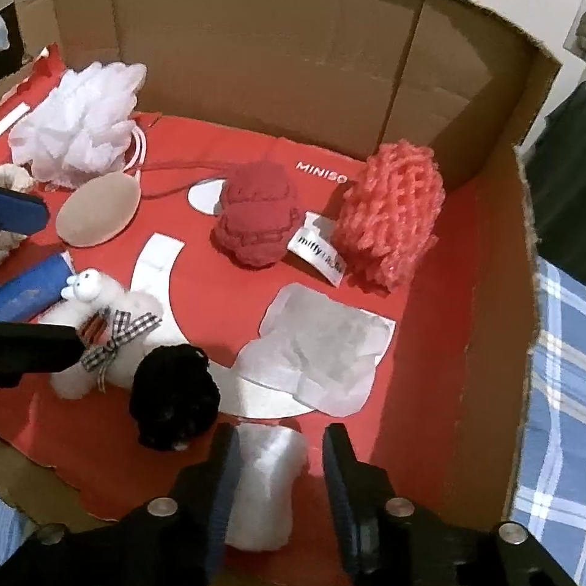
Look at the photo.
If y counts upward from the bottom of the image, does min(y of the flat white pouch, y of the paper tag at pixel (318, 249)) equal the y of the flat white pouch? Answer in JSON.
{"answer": "yes"}

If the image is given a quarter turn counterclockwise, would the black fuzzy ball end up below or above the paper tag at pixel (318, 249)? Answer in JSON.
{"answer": "below"}

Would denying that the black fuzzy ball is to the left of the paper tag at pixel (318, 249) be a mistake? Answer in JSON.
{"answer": "yes"}

